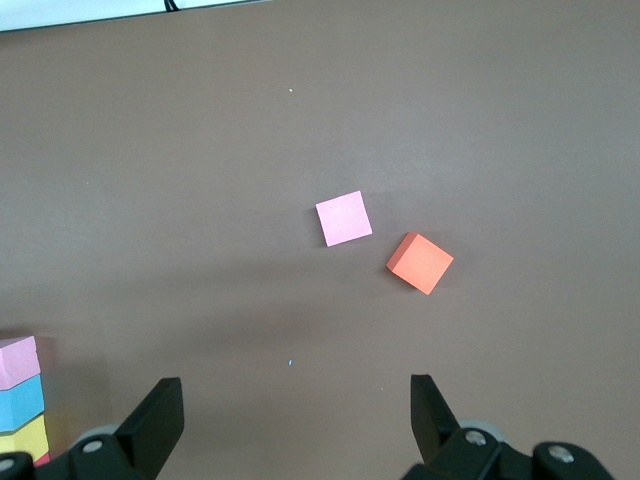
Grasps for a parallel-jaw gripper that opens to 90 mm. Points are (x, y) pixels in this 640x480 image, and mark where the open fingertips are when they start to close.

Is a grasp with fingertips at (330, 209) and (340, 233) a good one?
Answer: No

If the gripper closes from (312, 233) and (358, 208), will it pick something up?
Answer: No

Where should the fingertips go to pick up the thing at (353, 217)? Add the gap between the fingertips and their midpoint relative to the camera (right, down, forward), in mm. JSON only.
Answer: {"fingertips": [[315, 227], [371, 210]], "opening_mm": 83, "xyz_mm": [30, -32, 550]}

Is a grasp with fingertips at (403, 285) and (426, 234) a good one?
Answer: Yes

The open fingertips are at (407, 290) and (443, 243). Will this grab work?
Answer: Yes

